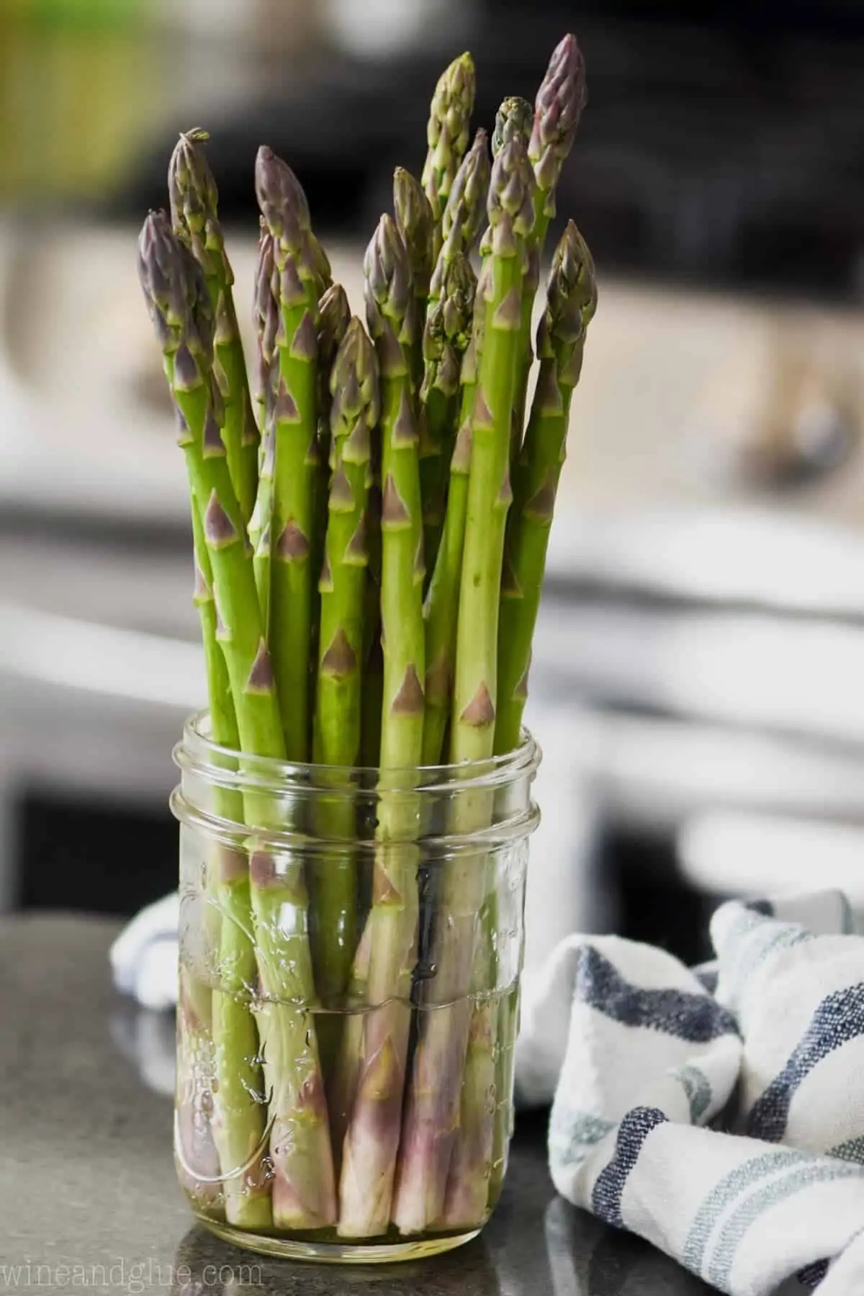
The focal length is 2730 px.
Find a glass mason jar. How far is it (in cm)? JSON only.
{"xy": [348, 996], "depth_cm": 64.1}
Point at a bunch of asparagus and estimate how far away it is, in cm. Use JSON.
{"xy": [366, 635], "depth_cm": 65.1}
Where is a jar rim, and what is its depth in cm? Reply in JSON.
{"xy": [325, 775], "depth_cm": 63.8}
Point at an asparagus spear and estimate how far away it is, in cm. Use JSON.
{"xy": [471, 705], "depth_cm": 64.5}
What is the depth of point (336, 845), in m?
0.639
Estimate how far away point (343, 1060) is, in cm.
64.0
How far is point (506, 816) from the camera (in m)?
0.656
